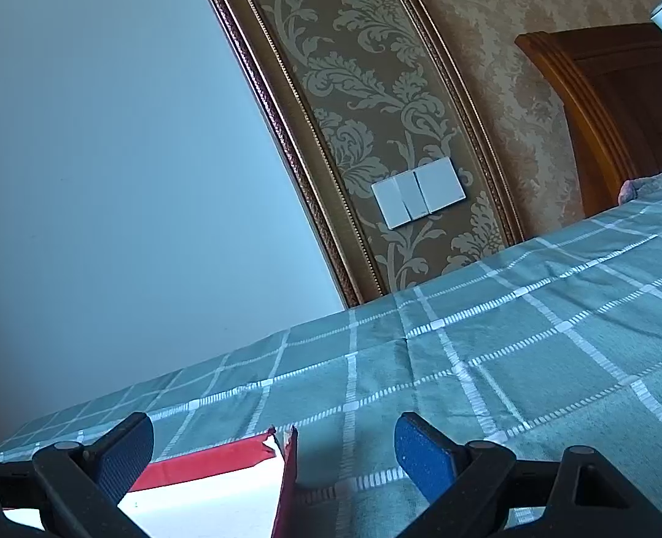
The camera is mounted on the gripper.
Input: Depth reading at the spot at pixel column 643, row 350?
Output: About 24.2 cm
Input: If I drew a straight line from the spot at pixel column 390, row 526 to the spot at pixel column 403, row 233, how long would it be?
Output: About 69.1 cm
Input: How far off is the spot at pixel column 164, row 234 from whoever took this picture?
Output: About 84.3 cm
